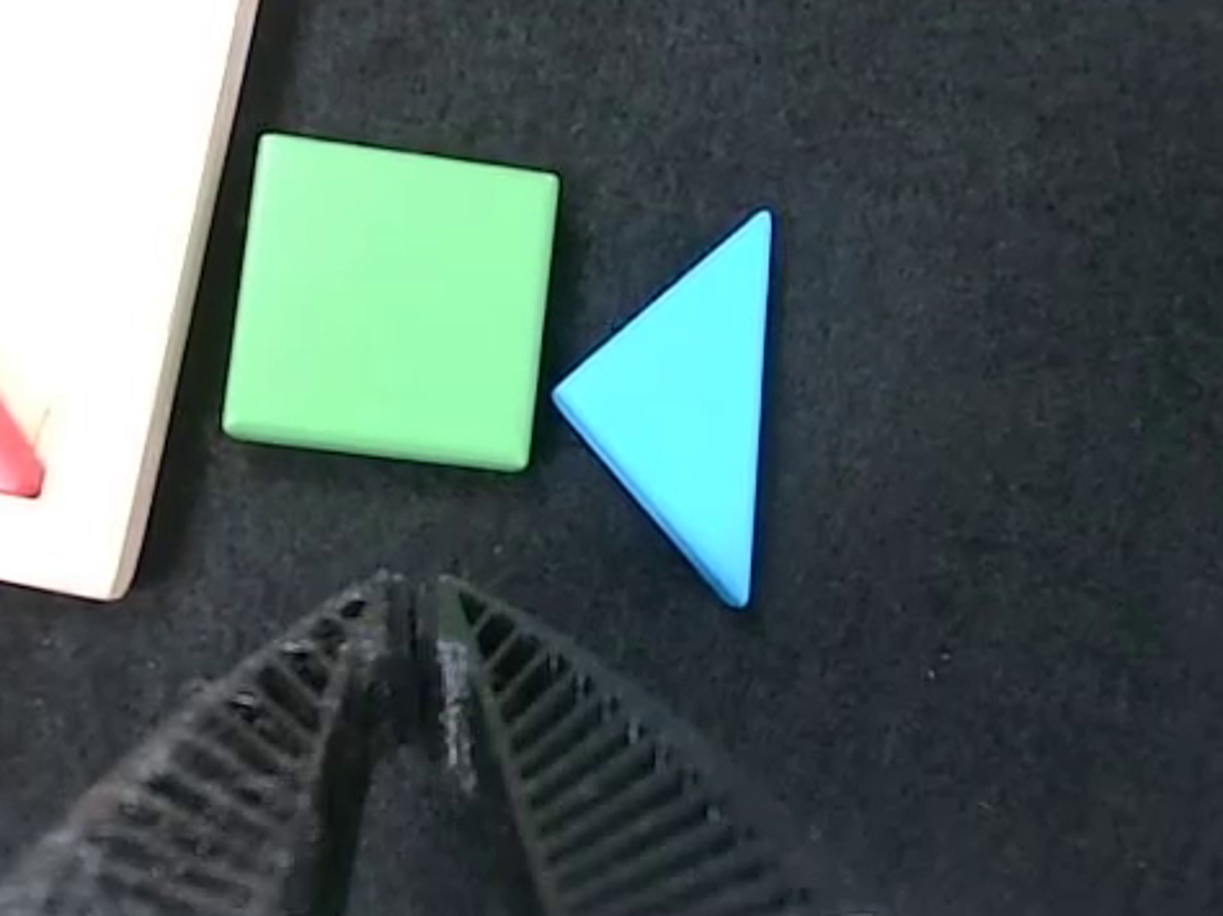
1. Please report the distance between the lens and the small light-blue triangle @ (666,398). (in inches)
5.7 inches
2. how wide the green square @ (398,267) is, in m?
0.036 meters
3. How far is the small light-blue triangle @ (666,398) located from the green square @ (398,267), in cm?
3.7 centimeters
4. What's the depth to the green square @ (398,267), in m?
0.142 meters
